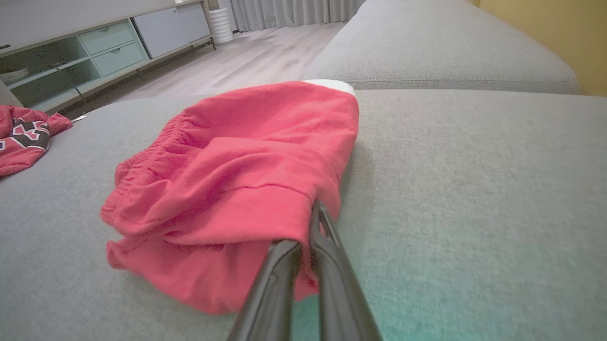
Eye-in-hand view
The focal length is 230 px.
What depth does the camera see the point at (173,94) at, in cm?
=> Roughly 165.5 centimeters
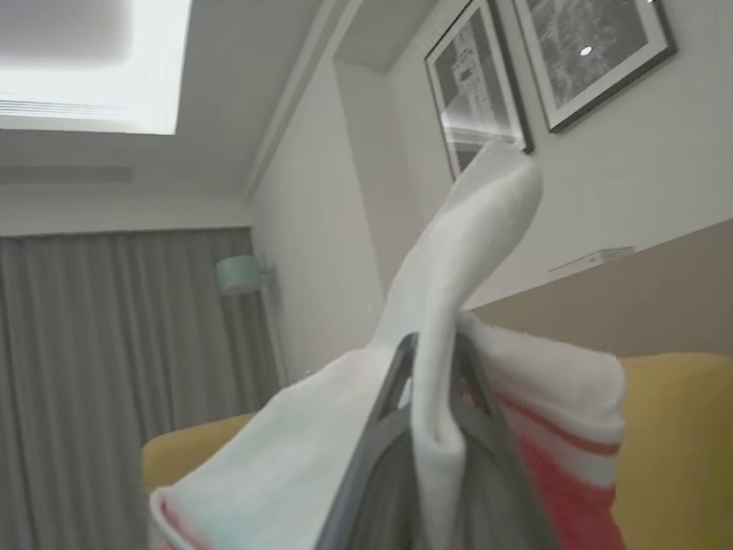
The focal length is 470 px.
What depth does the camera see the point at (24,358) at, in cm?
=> Roughly 312.4 centimeters
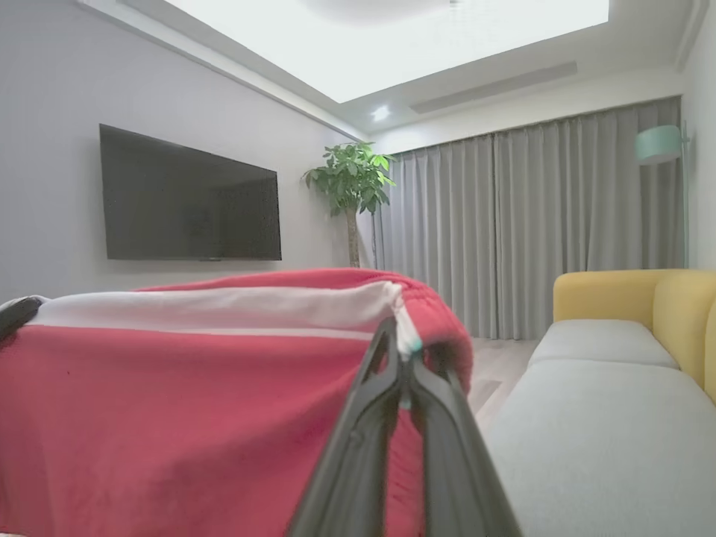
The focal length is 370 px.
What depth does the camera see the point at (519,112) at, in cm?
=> Roughly 347.7 centimeters
